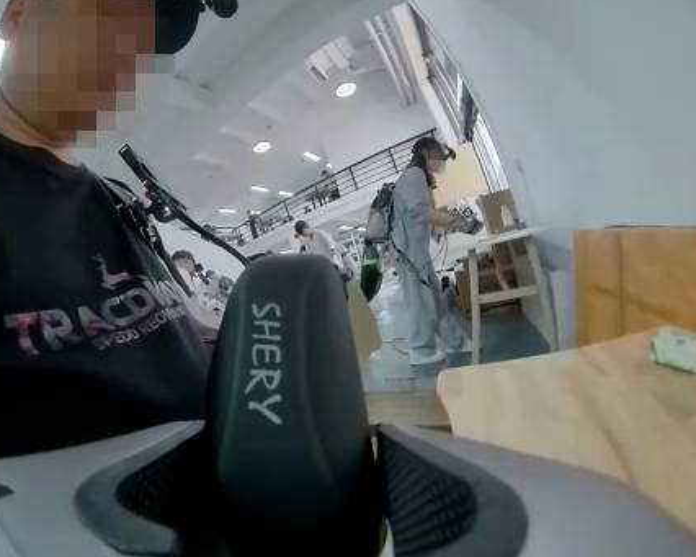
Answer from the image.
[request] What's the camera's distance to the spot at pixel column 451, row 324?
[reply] 1725mm
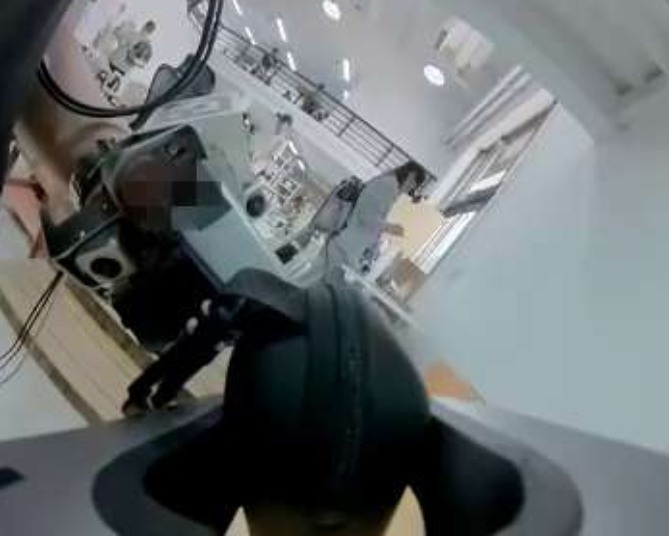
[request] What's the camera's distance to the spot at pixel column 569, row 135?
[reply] 1864mm
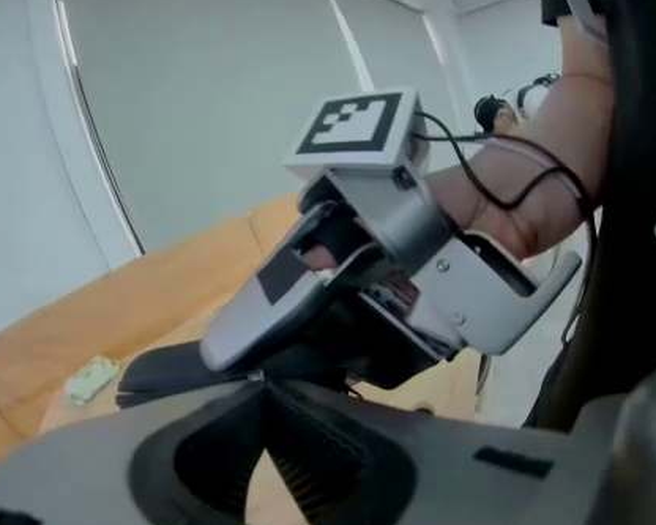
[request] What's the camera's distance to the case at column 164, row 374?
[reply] 111mm
